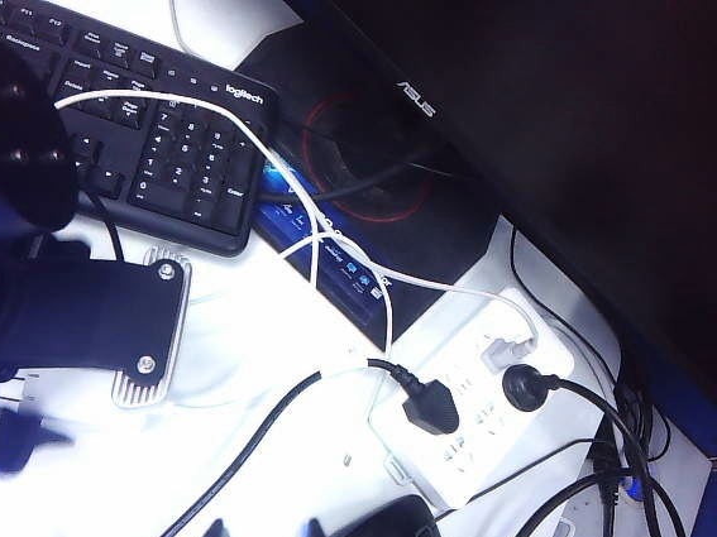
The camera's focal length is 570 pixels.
<question>Is the gripper located right or left of the white power strip located at column 477, row 404 in the camera view?
[A] right
[B] left</question>
<answer>B</answer>
<question>With a forward move of 40 cm, do the fingertips end up short of where they'd be level with the white power strip located at column 477, row 404?
[A] No
[B] Yes</question>
<answer>A</answer>
